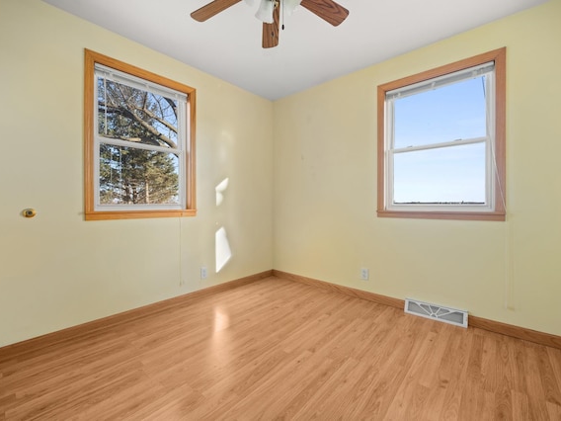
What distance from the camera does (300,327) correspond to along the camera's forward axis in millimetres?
2280

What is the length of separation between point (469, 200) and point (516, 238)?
1.47 ft

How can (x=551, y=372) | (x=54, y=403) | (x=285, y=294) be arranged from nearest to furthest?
(x=54, y=403)
(x=551, y=372)
(x=285, y=294)

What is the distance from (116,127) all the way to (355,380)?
2817 mm

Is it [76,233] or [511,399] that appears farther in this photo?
[76,233]

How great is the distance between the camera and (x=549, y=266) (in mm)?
2061

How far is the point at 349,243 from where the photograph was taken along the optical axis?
3102 mm

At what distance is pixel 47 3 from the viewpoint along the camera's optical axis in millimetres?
1887

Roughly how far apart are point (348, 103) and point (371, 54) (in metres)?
0.53

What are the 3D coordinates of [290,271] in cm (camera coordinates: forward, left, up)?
(370, -14, -87)

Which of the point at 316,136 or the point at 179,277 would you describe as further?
the point at 316,136

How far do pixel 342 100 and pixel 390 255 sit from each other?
1.90m

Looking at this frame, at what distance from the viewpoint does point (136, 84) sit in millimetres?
2450

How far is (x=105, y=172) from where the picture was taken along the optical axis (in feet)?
7.50

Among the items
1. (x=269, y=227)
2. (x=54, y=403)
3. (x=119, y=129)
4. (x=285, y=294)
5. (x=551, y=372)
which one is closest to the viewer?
(x=54, y=403)

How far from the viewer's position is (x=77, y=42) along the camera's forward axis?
2.04 metres

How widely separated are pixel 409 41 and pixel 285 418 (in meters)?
3.15

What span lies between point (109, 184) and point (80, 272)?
80 centimetres

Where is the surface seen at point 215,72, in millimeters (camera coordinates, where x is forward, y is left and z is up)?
(2975, 767, 1622)

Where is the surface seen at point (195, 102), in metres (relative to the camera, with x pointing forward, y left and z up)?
(2.86, 0.98, 1.23)

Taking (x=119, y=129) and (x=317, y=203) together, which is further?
(x=317, y=203)

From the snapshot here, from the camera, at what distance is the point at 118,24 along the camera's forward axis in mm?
2134

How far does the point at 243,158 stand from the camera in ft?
11.4
